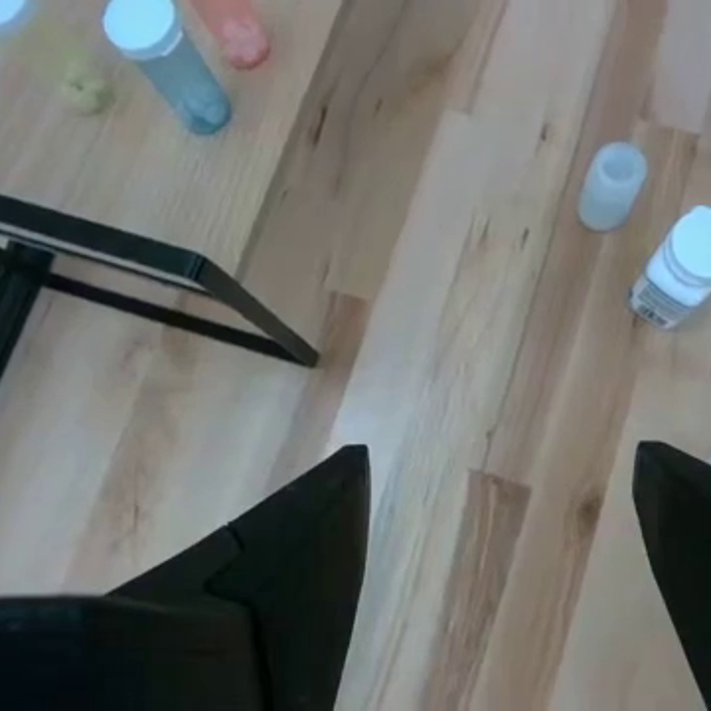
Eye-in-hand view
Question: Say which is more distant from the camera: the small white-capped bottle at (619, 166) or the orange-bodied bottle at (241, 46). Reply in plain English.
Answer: The small white-capped bottle lies farther out.

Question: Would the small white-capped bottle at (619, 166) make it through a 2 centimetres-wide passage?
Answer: No

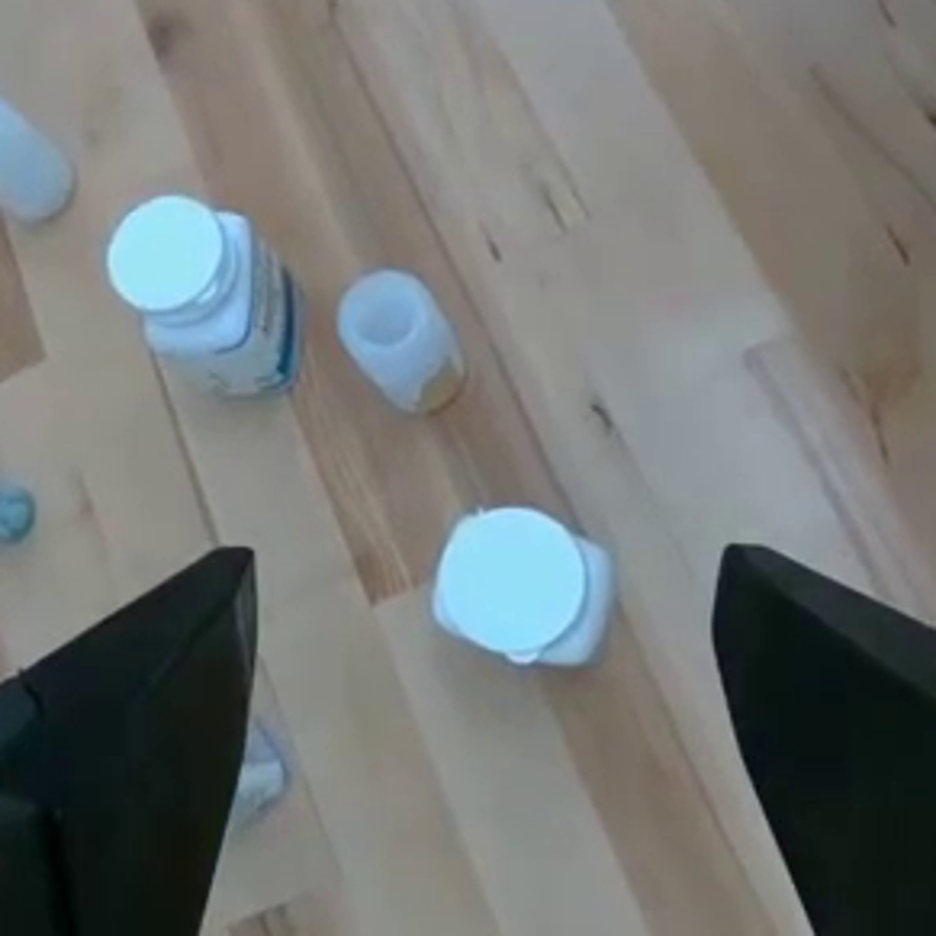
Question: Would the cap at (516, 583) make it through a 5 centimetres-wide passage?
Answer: Yes

